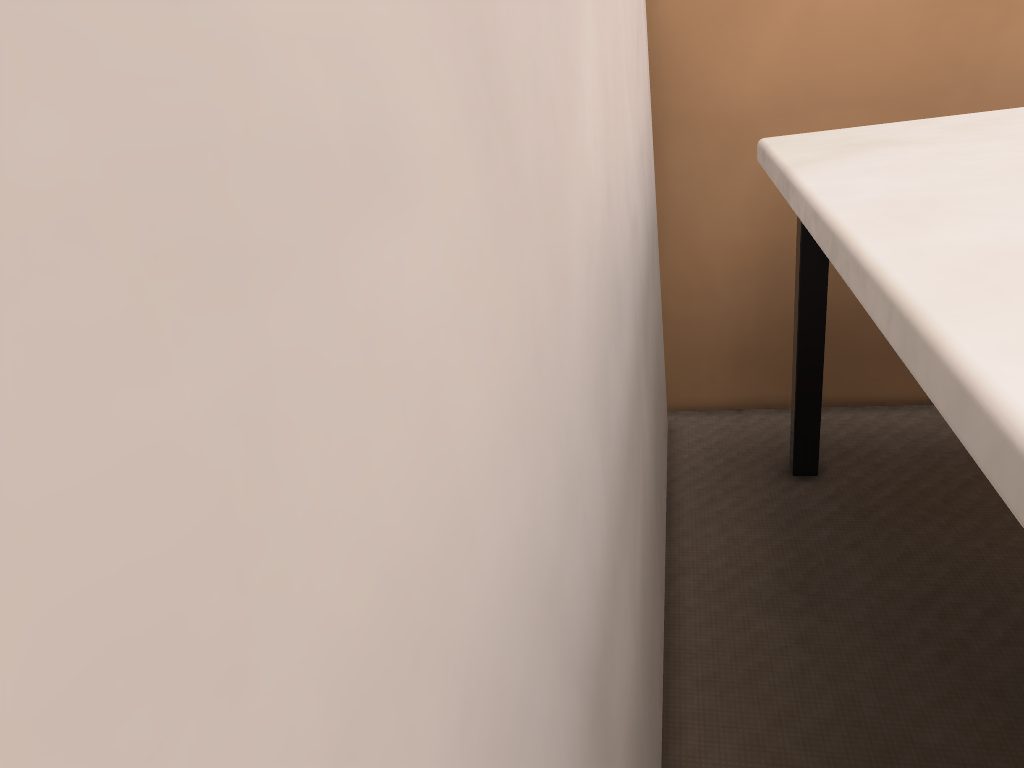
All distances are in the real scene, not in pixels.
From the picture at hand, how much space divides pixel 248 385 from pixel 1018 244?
2.221 feet

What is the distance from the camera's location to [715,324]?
180.3cm

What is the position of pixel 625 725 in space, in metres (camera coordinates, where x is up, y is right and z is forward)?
(-0.266, 0.088, 0.533)

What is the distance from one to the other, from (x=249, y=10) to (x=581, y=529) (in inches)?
11.91

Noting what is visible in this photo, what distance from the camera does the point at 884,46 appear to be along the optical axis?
57.60 inches

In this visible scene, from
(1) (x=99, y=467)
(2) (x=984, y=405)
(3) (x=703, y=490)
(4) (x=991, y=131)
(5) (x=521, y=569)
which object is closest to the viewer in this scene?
(1) (x=99, y=467)

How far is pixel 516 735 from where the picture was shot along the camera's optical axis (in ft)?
0.713

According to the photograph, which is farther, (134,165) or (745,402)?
(745,402)

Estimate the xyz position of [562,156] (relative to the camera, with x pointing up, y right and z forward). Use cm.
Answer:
(11.4, 2.5, 34.4)

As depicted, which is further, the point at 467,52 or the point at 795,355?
the point at 795,355

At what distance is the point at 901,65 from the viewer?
1.471 meters

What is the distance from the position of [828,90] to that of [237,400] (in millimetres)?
1738

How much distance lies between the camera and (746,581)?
4.245 ft

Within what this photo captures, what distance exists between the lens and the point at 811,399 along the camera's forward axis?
1.485 m

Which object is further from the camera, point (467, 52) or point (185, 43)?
point (467, 52)

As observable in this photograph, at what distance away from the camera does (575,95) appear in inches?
15.61

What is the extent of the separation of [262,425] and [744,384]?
74.24 inches

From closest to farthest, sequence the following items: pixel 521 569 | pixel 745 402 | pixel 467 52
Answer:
pixel 467 52 < pixel 521 569 < pixel 745 402

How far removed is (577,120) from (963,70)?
1487 millimetres

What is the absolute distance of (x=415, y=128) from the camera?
0.153m

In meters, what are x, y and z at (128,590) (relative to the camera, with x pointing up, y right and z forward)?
(-0.021, -0.040, 0.071)

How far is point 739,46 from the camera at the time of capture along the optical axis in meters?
1.519

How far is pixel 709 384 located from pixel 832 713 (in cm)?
99.0
